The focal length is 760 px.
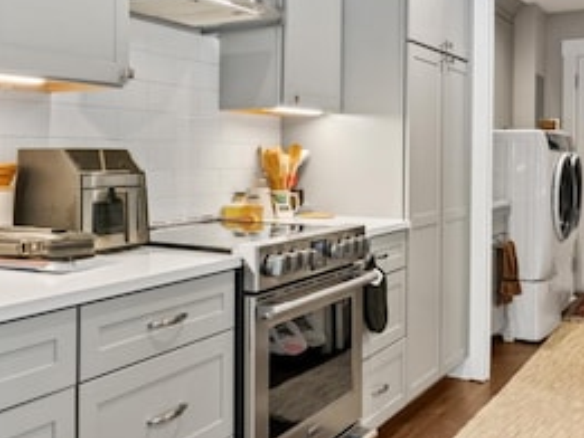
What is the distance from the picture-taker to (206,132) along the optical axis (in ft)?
10.6

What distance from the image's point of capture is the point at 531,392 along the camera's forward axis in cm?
415

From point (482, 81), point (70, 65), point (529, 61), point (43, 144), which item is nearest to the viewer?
point (70, 65)

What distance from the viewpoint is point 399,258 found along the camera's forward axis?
3472mm

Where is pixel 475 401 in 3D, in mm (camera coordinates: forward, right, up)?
(3992, 883, -888)

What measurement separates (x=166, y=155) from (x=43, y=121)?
673 mm

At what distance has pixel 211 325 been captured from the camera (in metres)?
2.13

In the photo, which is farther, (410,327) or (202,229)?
(410,327)

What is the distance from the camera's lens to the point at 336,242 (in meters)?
2.74

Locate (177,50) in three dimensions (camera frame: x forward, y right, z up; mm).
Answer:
(3022, -464, 685)

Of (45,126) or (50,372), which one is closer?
(50,372)

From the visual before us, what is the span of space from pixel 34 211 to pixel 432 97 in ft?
7.23

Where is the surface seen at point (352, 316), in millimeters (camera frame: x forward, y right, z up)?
(2872, 209, -350)

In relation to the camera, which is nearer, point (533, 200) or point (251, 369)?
point (251, 369)

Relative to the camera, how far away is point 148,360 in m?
1.89

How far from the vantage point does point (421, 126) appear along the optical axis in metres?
3.64

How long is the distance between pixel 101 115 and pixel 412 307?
1.75 m

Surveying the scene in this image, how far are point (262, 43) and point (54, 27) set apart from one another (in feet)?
4.30

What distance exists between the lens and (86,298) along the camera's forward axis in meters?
1.65

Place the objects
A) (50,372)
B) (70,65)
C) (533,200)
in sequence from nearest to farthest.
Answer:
(50,372) → (70,65) → (533,200)

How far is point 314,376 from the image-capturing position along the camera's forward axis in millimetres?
2628

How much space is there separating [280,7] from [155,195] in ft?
3.05

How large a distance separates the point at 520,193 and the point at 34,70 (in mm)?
4100
